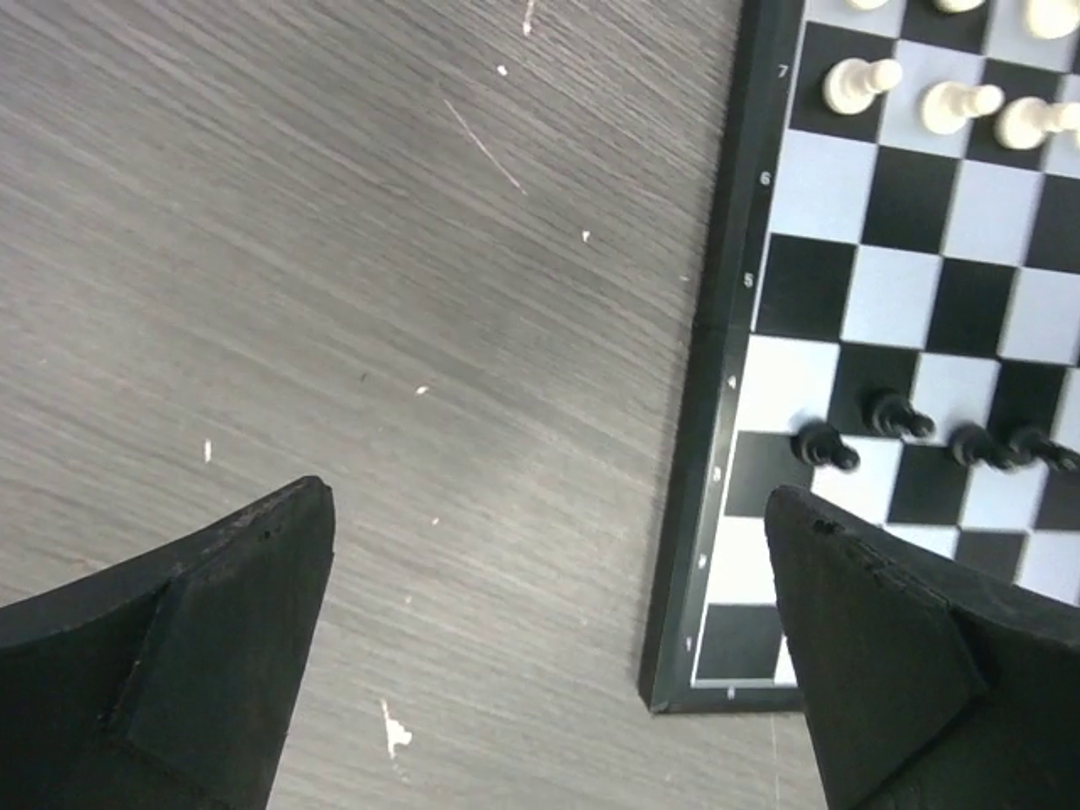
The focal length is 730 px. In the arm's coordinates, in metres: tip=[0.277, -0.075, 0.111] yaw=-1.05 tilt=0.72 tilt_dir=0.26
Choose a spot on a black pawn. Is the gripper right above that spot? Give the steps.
Black pawn: at (820, 448)
Where the gripper would land: (487, 410)
Offset right in the image ≈ 0.108 m
Offset up in the image ≈ -0.012 m
Image right, in the arm's axes = (cos(yaw), sin(yaw)) = (cos(-1.05), sin(-1.05)) = (0.498, -0.867)
Image up, in the arm's axes = (-sin(yaw), cos(yaw)) = (0.867, 0.498)
Move = offset right × image right + offset up × image up = 0.108 × (0.498, -0.867) + (-0.012) × (0.867, 0.498) = (0.043, -0.100) m
New position = tip + move = (0.277, -0.075) + (0.043, -0.100) = (0.320, -0.175) m
Distance to move = √(0.043² + (-0.100)²) = 0.109 m
Lined up (within 0.02 m)? 0.109 ≥ 0.02, so no
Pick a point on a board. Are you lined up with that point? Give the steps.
Board: at (1035, 287)
Where the gripper would land: (487, 410)
Offset right in the image ≈ 0.189 m
Offset up in the image ≈ 0.040 m
Image right, in the arm's axes = (cos(yaw), sin(yaw)) = (cos(-1.05), sin(-1.05)) = (0.498, -0.867)
Image up, in the arm's axes = (-sin(yaw), cos(yaw)) = (0.867, 0.498)
Move = offset right × image right + offset up × image up = 0.189 × (0.498, -0.867) + 0.040 × (0.867, 0.498) = (0.129, -0.144) m
New position = tip + move = (0.277, -0.075) + (0.129, -0.144) = (0.406, -0.219) m
Distance to move = √(0.129² + (-0.144)²) = 0.193 m
Lined up (within 0.02 m)? 0.193 ≥ 0.02, so no
